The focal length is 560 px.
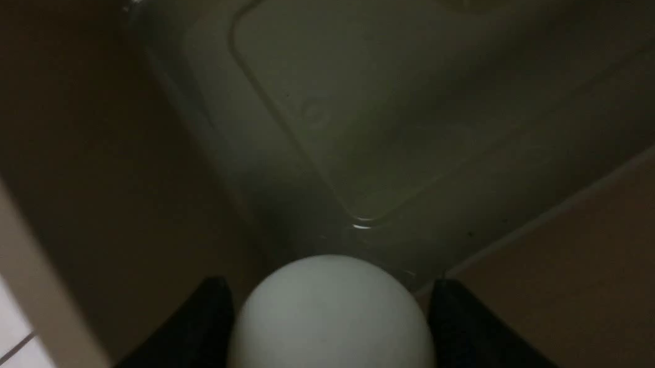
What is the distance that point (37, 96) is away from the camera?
0.164 metres

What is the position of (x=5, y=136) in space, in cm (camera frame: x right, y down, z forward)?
(-8.3, -1.2, 14.4)

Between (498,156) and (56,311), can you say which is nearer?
(56,311)

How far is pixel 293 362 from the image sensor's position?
9.2cm

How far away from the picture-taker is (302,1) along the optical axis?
23.1 cm

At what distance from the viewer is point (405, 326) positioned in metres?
0.098

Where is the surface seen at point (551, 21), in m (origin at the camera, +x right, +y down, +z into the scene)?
(0.086, -0.063, 0.217)

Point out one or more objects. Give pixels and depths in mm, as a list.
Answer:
- held ball (329, 329): 94 mm

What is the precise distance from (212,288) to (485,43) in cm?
16.0

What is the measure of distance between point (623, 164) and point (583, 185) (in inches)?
0.64

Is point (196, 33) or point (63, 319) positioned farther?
point (196, 33)

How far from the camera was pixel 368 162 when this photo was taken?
228 millimetres

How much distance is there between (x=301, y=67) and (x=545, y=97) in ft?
0.319

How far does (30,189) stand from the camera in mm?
142

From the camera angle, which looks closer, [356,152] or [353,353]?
[353,353]

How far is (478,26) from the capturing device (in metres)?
0.221

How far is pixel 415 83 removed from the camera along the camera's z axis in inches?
8.86

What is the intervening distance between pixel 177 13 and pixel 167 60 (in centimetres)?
2.0
